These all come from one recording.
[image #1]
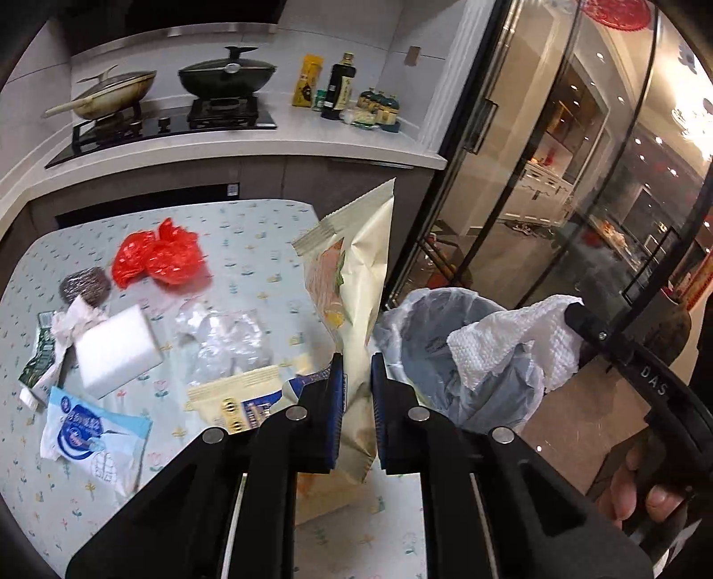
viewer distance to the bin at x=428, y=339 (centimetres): 51.5
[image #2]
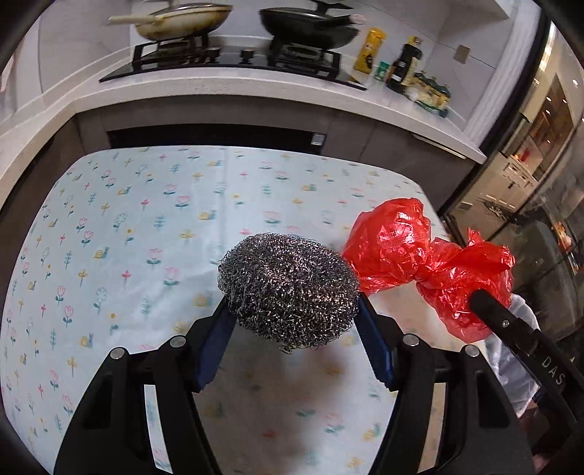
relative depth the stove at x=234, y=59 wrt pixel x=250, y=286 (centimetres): 35.8
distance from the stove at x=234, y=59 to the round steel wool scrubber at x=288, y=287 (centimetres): 64.2
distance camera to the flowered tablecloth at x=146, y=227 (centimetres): 21.3
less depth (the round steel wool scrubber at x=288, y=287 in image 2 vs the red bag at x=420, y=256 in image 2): round steel wool scrubber
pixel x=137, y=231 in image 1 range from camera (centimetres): 34.9
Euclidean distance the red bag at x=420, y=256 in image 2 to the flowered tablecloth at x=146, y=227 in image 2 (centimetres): 26.3
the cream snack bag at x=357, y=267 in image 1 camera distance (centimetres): 12.1
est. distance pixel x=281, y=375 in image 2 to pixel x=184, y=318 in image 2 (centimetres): 9.5
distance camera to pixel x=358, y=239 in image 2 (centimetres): 16.0
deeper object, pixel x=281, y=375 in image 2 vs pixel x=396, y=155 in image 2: pixel x=396, y=155 in image 2
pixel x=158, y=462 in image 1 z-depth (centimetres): 16.1
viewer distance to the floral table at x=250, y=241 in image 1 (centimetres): 39.4
